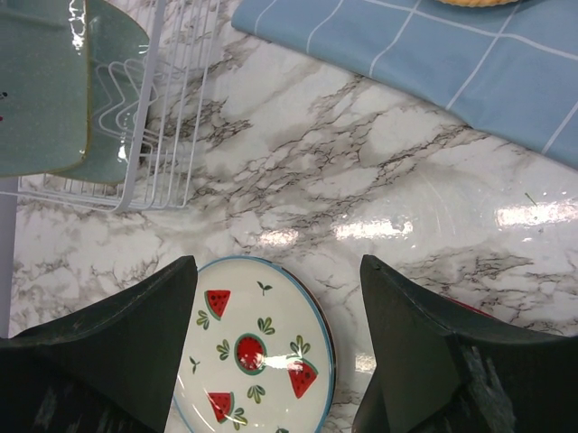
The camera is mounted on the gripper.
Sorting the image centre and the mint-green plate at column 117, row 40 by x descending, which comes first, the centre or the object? The centre.
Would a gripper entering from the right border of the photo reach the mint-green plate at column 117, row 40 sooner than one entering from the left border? No.
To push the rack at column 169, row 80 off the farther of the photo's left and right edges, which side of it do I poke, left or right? Left.
